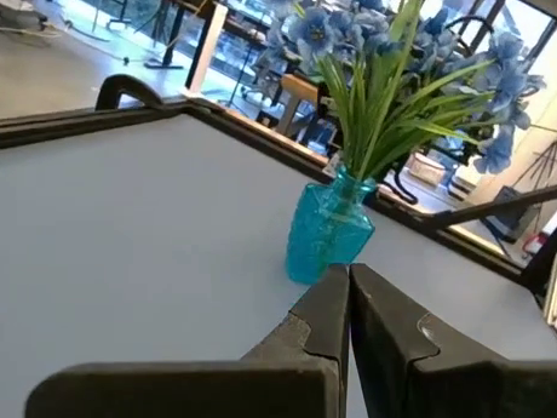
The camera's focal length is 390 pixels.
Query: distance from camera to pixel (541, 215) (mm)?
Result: It's 4333 mm away.
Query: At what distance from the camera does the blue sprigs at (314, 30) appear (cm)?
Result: It's 27 cm away.
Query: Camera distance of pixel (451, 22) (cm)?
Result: The depth is 33 cm.
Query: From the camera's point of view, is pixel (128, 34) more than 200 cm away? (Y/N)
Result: Y.
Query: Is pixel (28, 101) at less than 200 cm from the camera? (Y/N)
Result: N.
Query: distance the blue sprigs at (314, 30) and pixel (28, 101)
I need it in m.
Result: 2.71 m or so.
